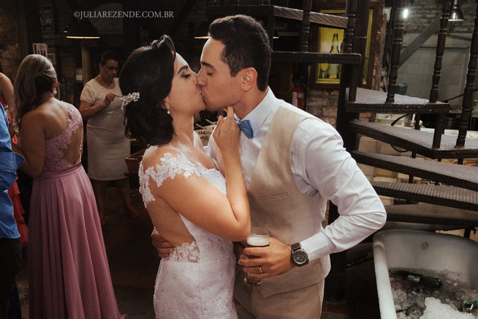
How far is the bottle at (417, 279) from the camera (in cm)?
208.4
